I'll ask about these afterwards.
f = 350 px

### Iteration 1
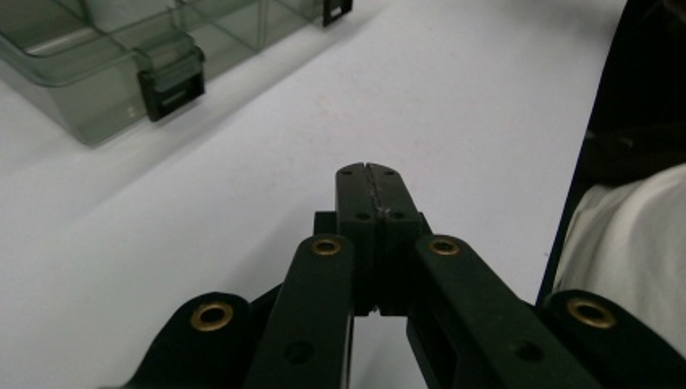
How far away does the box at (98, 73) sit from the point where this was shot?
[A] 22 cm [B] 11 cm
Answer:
[B] 11 cm
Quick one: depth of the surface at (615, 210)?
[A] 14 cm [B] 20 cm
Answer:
[B] 20 cm
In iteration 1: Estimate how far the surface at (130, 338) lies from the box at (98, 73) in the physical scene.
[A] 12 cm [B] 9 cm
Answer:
[B] 9 cm
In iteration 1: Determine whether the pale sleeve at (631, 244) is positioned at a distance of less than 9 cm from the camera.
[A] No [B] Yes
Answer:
[A] No

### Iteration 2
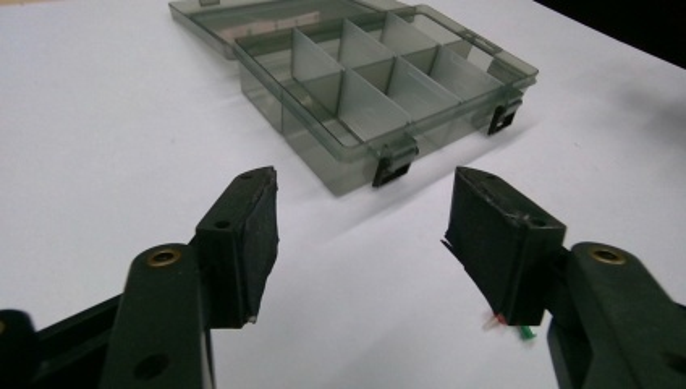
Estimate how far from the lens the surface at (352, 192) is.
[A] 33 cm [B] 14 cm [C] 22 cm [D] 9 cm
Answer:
[C] 22 cm
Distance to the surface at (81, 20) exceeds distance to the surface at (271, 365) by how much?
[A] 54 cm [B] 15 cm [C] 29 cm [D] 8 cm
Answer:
[B] 15 cm
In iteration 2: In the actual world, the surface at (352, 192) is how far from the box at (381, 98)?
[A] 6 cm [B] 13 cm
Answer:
[A] 6 cm
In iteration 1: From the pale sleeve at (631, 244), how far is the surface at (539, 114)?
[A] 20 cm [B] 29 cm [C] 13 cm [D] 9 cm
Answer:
[D] 9 cm
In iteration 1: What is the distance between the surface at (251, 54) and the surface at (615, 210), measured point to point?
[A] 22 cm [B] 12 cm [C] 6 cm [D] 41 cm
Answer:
[A] 22 cm
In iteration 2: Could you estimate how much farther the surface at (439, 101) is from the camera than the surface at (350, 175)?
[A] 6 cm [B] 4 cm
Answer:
[B] 4 cm
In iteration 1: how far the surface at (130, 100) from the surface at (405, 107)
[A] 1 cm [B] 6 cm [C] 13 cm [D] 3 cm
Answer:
[C] 13 cm
